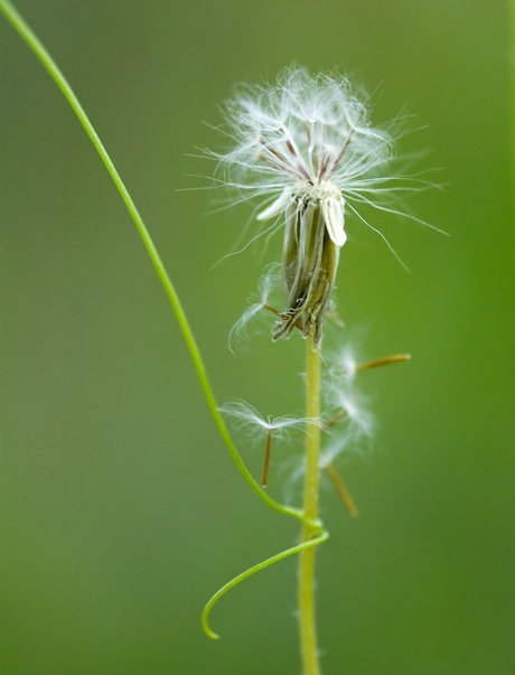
distance camera the curled stem tip seen at (256, 569)
[m]
Answer:
0.062
Measure the straight-line distance from the curled stem tip seen at (256, 569) to pixel (330, 112). [m]
Answer:
0.034
How much is the distance from the stray seed on stem seen at (384, 362) to the dried flower head seen at (306, 177), in m?
Answer:
0.014
Compute the depth of the stray seed on stem seen at (384, 362) in camera coordinates. [m]
Answer:
0.066
What's the z-distance of the dried flower head seen at (306, 177) from the camera, in m?
Answer:
0.063
How far off is pixel (330, 112) from whoever took this picture, in m?
Answer:
0.069
